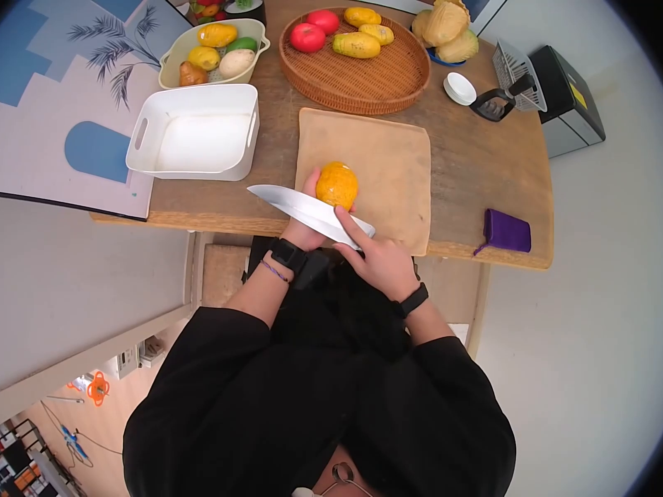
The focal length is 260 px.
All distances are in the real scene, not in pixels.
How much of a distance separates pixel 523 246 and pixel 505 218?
9.2 centimetres

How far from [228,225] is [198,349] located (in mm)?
241

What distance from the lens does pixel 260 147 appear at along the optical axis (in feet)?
1.52

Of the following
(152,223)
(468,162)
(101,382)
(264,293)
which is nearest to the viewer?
(264,293)

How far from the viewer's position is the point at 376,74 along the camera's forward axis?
0.49m

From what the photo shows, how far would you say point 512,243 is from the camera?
0.49 metres

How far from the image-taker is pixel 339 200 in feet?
1.24

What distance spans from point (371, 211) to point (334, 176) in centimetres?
11.7

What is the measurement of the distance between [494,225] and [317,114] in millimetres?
450

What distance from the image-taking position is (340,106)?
464mm

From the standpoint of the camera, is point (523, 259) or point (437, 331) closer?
point (437, 331)

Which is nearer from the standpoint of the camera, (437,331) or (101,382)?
(437,331)

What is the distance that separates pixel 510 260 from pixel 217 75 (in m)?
0.84

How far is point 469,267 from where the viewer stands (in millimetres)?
1381

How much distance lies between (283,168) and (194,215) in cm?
19.8

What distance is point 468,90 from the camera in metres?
0.48

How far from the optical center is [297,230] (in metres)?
0.38

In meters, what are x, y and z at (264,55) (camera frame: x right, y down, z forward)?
(-0.150, -0.473, 0.472)

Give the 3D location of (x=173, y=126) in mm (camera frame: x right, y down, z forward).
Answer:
(-336, -272, 427)

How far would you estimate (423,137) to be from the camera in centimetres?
47.6

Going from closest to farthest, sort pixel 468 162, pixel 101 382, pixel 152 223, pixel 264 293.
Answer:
pixel 264 293 → pixel 152 223 → pixel 468 162 → pixel 101 382

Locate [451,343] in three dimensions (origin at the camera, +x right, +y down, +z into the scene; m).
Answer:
(0.209, 0.160, 0.380)
